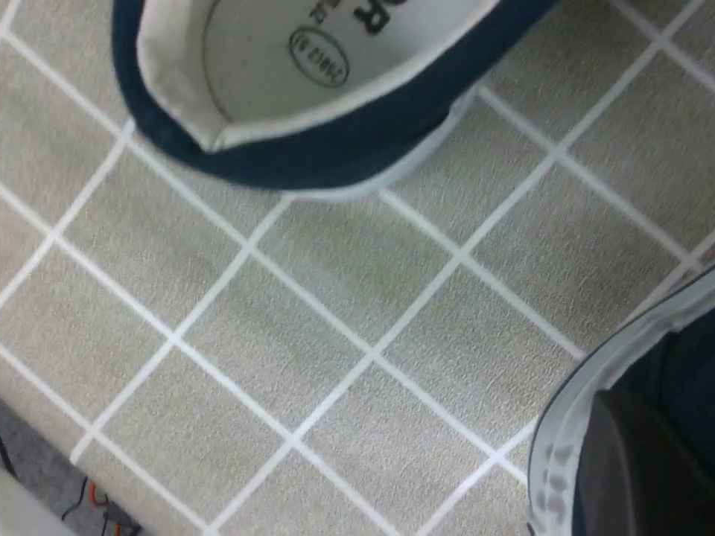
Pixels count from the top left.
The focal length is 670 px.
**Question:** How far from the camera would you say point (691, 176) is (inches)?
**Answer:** Maybe 7.0 inches.

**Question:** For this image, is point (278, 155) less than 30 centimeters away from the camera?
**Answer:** Yes

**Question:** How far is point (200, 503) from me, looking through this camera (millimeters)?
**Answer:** It's 213 millimeters away.

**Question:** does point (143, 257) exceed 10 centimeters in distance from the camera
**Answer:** Yes

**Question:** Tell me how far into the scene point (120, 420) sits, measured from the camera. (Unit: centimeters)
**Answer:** Approximately 21.4 centimeters.

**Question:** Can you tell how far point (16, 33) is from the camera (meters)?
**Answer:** Point (16, 33) sits about 0.203 meters away.

